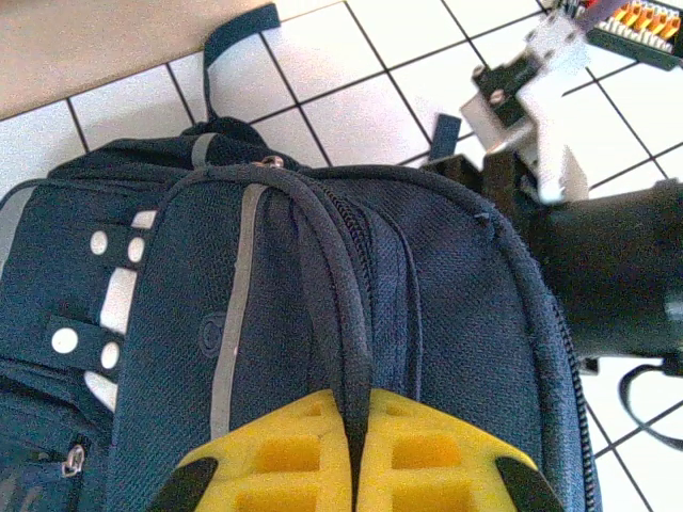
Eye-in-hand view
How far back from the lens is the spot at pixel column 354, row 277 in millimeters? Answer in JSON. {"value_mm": 88}
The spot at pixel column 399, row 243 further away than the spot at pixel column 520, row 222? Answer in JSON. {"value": false}
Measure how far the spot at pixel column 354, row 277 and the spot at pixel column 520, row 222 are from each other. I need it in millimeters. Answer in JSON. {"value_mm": 80}
